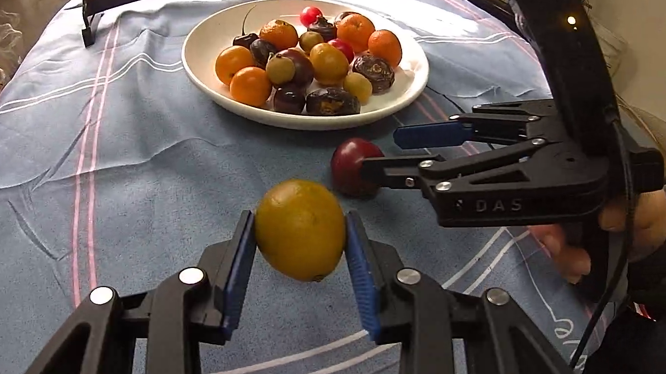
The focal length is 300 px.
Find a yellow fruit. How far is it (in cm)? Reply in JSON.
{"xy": [301, 225], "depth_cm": 10.4}
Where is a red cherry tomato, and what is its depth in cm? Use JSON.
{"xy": [308, 16], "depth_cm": 36.1}
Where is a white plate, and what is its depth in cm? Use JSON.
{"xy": [213, 34], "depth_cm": 32.6}
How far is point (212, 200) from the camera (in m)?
0.197
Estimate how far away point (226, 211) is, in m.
0.192
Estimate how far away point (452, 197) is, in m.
0.115
